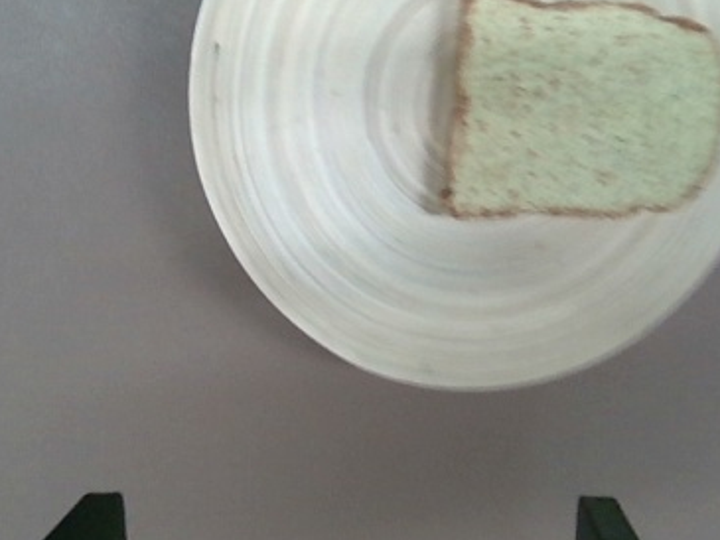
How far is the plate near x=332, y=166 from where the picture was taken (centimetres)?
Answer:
39 centimetres
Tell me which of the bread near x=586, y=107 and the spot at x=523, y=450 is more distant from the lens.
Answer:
the spot at x=523, y=450
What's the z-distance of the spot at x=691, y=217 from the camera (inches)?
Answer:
16 inches
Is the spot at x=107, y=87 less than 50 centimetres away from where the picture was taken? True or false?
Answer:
true
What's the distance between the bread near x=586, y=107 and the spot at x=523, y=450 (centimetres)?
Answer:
22 centimetres
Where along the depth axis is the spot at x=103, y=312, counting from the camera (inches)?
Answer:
16 inches
